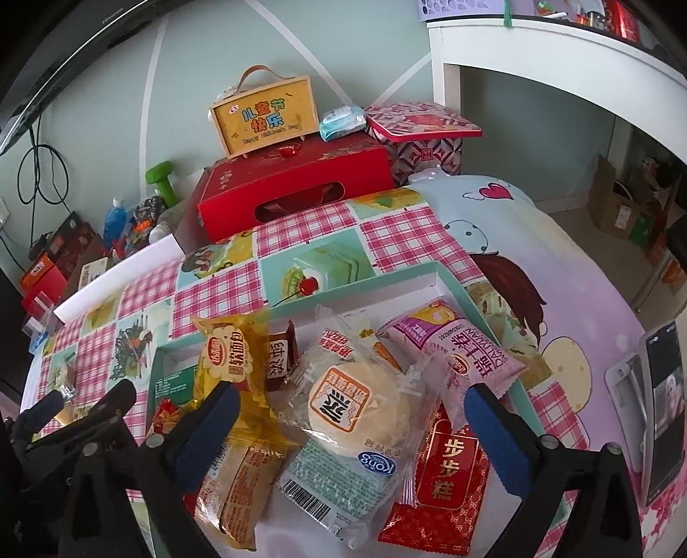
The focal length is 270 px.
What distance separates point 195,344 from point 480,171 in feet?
2.955

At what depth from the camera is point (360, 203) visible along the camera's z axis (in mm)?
346

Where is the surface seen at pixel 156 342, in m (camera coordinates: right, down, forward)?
(-0.229, 0.071, 0.265)

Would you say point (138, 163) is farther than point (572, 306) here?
Yes

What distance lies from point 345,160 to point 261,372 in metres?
0.372

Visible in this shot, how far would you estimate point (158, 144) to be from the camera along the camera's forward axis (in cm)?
49.0

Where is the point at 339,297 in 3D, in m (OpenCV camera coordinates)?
(-0.004, 0.016, 0.235)

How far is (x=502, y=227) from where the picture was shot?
28.5 cm

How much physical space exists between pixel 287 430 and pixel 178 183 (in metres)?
0.664

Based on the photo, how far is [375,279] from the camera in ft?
0.762

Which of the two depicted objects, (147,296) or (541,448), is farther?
(147,296)

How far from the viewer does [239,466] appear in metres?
0.129

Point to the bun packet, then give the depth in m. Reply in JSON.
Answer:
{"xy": [345, 416], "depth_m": 0.118}

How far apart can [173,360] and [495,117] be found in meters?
0.961

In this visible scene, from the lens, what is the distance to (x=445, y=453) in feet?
0.447

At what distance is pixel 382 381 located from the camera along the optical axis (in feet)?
0.409

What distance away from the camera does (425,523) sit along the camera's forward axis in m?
0.108

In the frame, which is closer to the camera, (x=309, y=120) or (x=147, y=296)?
(x=147, y=296)
